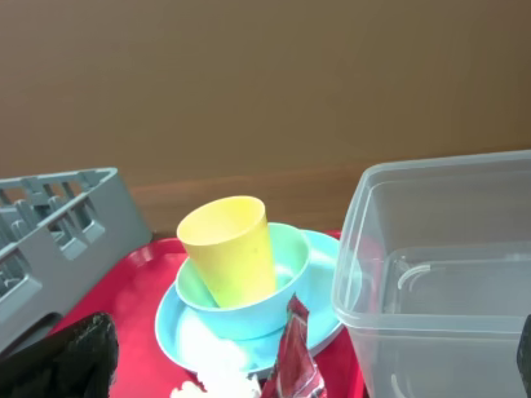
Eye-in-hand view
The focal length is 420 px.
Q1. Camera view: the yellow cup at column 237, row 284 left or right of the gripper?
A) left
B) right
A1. A)

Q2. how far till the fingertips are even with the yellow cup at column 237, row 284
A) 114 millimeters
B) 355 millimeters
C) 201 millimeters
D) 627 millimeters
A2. C)

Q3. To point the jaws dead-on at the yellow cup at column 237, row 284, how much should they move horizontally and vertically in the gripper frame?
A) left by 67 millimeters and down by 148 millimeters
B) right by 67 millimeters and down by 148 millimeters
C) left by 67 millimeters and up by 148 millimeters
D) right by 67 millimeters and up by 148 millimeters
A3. A)

